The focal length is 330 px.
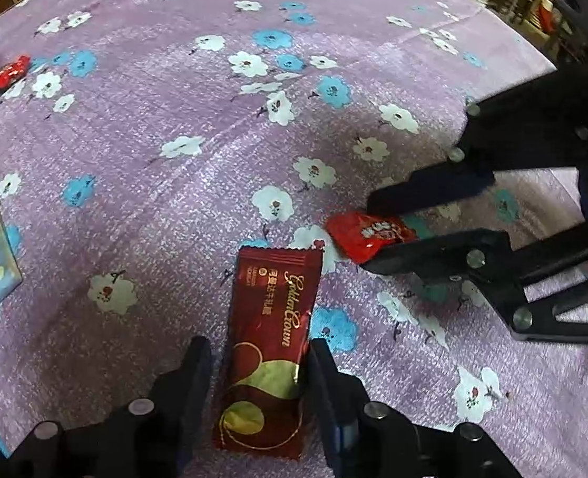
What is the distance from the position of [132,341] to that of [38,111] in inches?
7.11

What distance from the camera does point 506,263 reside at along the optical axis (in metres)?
0.094

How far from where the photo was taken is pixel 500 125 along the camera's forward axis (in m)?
0.113

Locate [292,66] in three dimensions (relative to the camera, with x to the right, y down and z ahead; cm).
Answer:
(0.1, -11.7, 19.8)

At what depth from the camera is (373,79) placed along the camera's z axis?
19.7 centimetres

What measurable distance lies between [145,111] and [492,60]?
0.339 m

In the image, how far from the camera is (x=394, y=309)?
13.4cm

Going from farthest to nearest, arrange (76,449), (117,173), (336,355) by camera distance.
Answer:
(117,173) → (336,355) → (76,449)

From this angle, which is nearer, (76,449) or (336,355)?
(76,449)

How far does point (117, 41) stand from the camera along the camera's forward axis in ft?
0.643

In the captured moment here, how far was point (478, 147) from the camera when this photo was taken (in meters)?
0.117

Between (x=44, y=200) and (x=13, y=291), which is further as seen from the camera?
(x=44, y=200)

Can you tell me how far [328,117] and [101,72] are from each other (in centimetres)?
16.2

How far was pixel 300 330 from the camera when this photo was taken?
0.117m

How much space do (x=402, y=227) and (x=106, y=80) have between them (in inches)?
8.08

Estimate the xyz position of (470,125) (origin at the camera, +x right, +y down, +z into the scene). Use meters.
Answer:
(0.080, -0.052, 0.125)

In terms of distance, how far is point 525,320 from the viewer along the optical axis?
83 mm

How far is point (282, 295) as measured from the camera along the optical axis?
0.124m

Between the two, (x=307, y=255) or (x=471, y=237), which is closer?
(x=471, y=237)

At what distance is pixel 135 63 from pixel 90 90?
3.7 cm

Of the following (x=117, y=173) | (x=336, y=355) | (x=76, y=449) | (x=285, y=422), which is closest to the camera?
(x=76, y=449)

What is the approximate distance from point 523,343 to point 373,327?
9.4cm

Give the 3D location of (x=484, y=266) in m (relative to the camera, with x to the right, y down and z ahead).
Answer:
(0.067, 0.008, 0.099)
